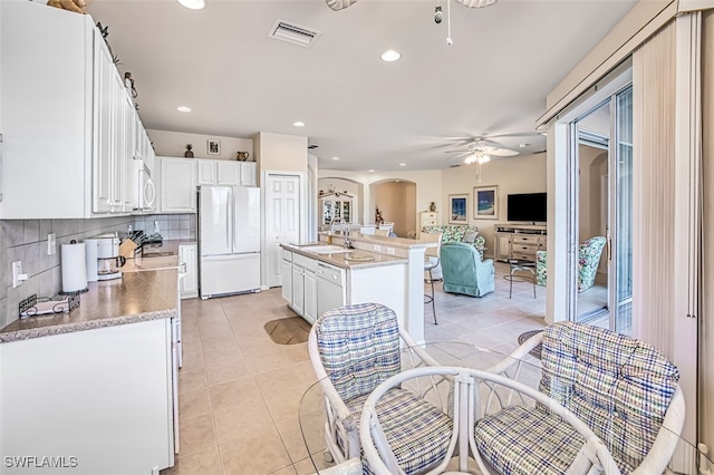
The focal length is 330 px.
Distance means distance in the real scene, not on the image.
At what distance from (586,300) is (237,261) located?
5253 mm

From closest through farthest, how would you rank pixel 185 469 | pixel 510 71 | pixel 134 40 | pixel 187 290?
pixel 185 469
pixel 134 40
pixel 510 71
pixel 187 290

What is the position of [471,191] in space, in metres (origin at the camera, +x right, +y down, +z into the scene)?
(3.30, -1.34, 9.51)

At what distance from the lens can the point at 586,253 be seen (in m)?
4.61

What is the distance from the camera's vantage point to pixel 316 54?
282cm

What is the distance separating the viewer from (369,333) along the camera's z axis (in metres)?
1.62

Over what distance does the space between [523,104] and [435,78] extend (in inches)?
59.5

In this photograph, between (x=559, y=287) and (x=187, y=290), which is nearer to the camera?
(x=559, y=287)

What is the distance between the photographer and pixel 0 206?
1325 mm

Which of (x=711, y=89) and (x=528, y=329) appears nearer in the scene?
(x=711, y=89)

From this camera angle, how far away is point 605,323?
4008mm

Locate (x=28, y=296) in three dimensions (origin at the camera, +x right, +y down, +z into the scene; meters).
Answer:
(-1.57, 0.28, 1.58)

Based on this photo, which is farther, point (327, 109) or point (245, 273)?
point (245, 273)

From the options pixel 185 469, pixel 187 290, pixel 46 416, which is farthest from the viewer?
pixel 187 290

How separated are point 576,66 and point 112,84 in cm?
364

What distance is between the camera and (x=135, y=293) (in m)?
1.95

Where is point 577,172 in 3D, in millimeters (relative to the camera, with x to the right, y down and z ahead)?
(2437, -722, 3645)

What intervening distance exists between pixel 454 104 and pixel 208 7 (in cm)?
297

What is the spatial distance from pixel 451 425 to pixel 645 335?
1536 millimetres

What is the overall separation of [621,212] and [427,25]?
2.25 metres

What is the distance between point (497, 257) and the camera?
860 centimetres

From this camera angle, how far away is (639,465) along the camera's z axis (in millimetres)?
1020

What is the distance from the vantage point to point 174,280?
2.38 metres
